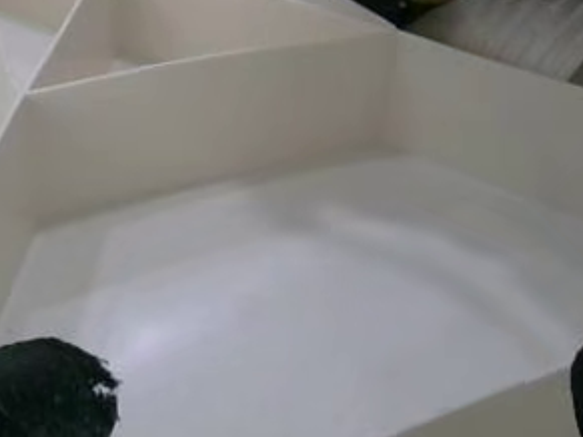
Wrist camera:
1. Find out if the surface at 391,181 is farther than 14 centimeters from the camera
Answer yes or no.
Yes.
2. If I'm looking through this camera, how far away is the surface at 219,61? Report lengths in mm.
Roughly 222 millimeters.
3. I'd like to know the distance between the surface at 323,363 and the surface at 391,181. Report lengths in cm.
Roughly 8.0 centimeters.
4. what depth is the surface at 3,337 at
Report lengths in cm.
Roughly 17.6 centimeters.
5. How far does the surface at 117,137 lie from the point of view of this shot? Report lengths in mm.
Roughly 217 millimeters.
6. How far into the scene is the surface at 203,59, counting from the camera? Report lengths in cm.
Roughly 22.0 centimeters.
